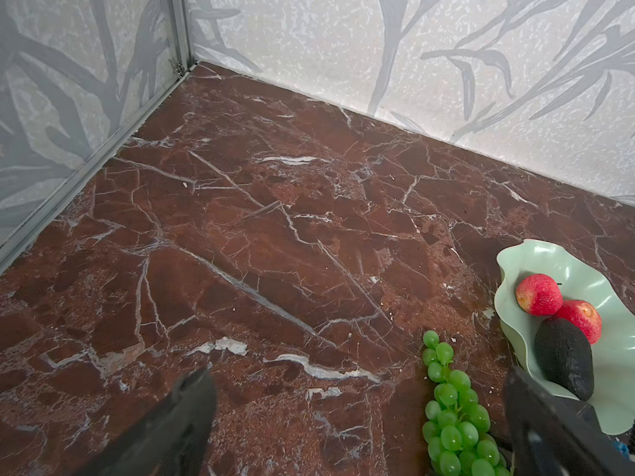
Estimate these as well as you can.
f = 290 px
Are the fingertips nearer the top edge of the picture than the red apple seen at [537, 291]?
No.
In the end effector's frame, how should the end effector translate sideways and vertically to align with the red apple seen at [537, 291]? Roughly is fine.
0.25 m to the right and 0.18 m down.
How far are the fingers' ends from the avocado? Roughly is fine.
Approximately 0.38 m.
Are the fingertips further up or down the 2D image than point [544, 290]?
Down.
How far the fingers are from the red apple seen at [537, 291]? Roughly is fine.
Approximately 0.40 m.
